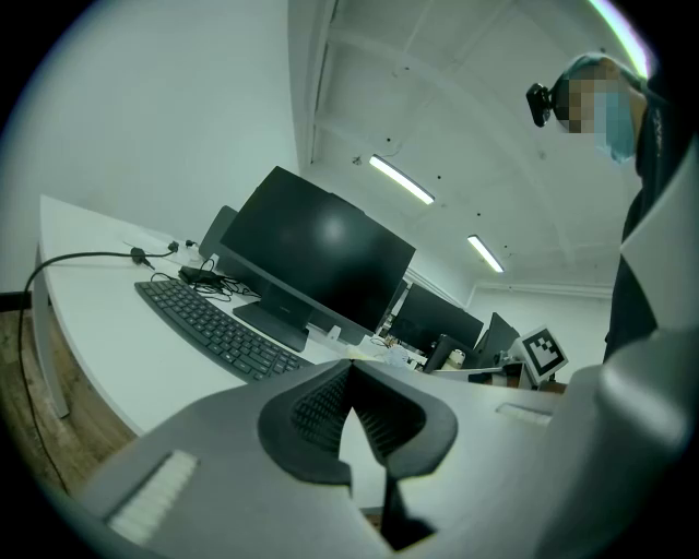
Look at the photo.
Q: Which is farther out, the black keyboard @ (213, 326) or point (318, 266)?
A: point (318, 266)
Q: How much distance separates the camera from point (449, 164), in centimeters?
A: 214.1
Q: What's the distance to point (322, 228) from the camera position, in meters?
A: 0.463
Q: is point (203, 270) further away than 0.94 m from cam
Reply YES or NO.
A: NO
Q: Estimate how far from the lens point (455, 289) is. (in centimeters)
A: 377.9
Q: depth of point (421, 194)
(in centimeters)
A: 233.2
